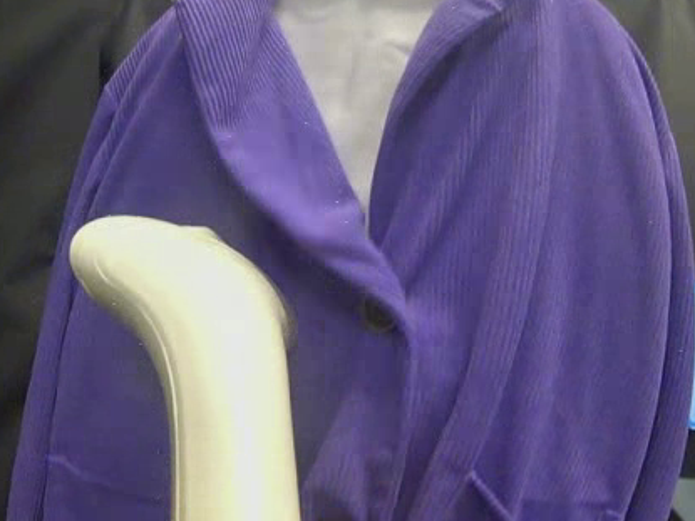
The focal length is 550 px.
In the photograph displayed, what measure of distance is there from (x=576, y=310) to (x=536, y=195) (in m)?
0.064

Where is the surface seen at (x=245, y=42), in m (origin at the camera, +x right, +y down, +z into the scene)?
(-0.051, -0.140, 0.281)

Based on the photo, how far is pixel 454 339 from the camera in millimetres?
236

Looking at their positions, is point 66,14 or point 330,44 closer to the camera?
point 330,44

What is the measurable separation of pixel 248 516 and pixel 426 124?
0.228 meters

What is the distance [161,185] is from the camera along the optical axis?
0.941 feet

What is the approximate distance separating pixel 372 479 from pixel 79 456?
0.559ft

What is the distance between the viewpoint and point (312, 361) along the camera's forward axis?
9.88 inches

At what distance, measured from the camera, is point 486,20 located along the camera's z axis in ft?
0.893

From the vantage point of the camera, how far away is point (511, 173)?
0.258 metres

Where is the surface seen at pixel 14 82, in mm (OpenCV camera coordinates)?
(-551, -370, 776)

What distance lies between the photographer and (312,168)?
26.2 cm

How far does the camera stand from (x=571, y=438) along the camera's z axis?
0.746ft

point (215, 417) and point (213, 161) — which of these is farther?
point (213, 161)

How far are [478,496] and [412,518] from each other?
30mm

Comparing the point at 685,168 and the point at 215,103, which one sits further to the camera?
the point at 685,168

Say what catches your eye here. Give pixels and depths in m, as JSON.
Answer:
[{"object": "purple cardigan", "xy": [469, 347], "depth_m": 0.234}]

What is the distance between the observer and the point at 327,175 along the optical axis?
262mm
